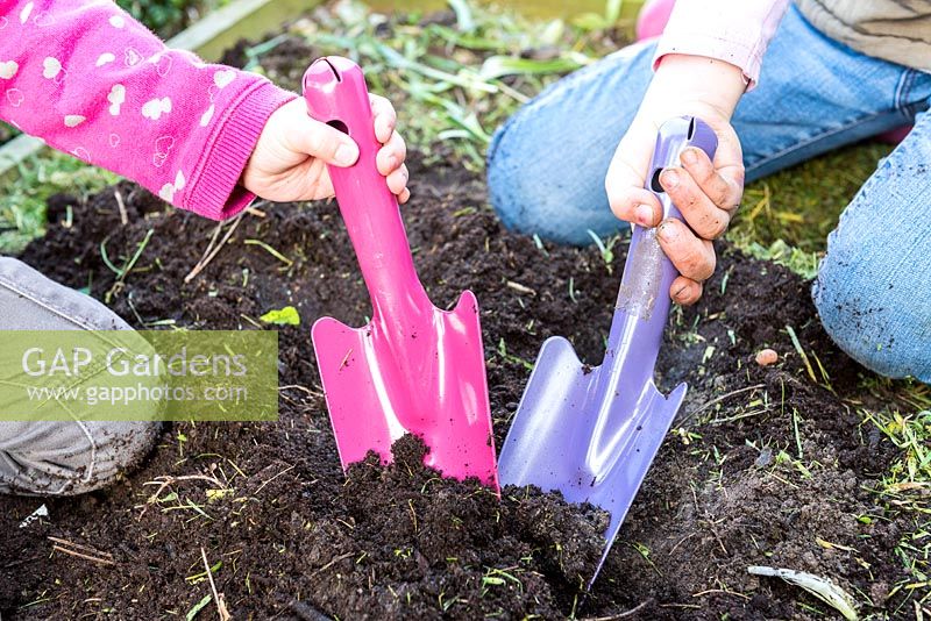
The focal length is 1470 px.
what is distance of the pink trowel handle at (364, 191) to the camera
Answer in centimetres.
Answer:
Its depth is about 63.1 cm.
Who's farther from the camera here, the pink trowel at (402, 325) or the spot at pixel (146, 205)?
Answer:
I think the spot at pixel (146, 205).
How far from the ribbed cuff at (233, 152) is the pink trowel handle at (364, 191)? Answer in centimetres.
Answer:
Estimated: 6.2 cm.
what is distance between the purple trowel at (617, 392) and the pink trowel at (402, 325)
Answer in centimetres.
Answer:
Estimated: 10.1 cm.
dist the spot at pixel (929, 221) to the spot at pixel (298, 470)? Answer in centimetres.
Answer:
It's about 31.5 cm.
